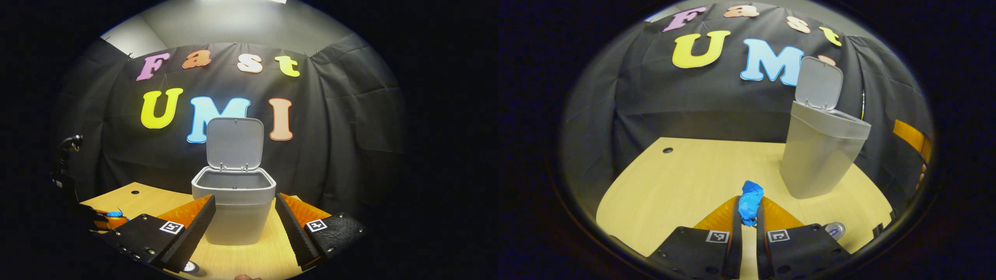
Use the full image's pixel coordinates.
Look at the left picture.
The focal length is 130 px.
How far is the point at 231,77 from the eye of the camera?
0.686 m

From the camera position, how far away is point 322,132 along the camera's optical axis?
0.750m

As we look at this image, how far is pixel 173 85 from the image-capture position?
0.631 m

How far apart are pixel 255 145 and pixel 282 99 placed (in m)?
0.481

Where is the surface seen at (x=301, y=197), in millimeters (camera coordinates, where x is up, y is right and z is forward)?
(-443, 397, 747)

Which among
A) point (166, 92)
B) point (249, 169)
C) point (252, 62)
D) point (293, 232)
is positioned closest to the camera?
point (293, 232)

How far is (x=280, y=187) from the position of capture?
72.7 cm

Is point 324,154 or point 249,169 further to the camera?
point 324,154

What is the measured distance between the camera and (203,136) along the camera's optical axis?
0.644 meters

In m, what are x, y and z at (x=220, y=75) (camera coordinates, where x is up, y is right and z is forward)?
(0.498, -0.162, 0.677)

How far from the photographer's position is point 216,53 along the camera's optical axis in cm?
68.1

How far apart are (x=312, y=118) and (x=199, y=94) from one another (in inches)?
29.81

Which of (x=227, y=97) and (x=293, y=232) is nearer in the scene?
(x=293, y=232)

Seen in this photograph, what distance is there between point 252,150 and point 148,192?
0.665 metres

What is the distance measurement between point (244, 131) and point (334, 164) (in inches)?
28.05

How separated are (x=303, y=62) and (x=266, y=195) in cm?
115.3

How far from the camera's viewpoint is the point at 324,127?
752 millimetres

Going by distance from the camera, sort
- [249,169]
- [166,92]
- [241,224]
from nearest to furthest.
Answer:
[241,224], [249,169], [166,92]

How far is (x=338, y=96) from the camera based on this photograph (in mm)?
643

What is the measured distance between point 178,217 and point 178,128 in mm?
664

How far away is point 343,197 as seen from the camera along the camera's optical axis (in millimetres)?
581

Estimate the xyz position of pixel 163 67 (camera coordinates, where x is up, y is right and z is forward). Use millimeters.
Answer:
(670, -641, 621)
